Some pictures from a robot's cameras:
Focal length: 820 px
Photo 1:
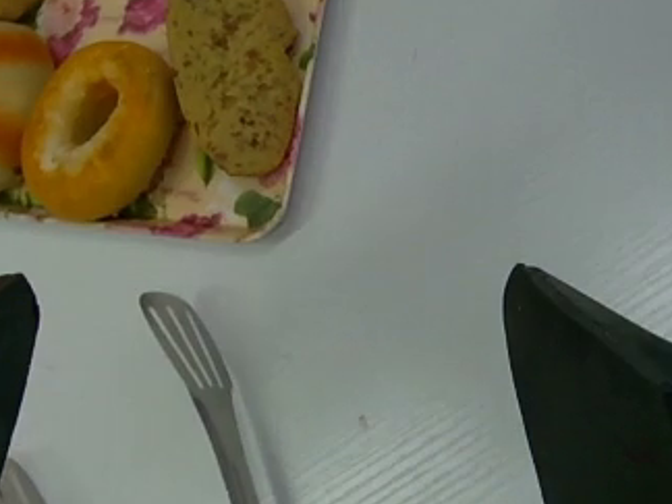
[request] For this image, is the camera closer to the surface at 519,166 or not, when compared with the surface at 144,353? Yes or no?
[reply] yes
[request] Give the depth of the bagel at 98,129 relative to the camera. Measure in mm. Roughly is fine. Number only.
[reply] 425
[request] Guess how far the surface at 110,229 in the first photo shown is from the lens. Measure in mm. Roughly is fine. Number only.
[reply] 414
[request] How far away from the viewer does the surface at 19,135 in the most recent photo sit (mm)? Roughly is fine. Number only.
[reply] 427
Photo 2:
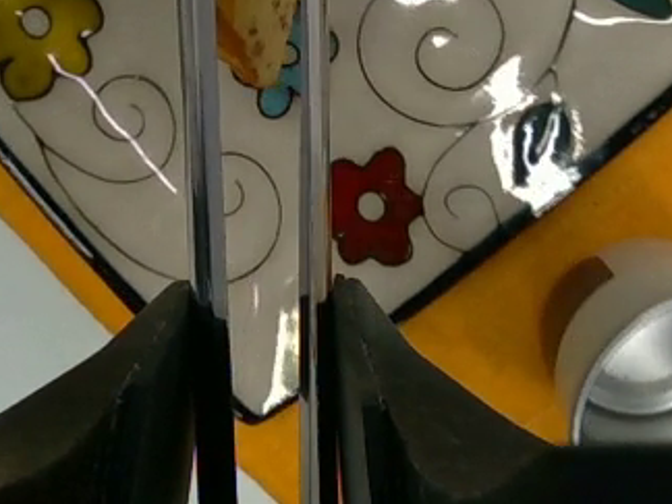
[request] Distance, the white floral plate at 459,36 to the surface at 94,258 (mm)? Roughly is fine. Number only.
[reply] 142
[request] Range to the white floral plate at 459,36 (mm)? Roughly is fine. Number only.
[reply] 258
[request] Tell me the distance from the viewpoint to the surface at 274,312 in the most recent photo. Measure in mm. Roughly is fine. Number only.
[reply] 282
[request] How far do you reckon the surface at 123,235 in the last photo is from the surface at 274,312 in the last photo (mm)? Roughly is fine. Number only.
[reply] 58
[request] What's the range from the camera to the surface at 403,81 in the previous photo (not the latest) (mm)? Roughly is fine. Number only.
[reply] 381
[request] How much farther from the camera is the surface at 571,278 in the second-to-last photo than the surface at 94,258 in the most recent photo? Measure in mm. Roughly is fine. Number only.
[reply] 57
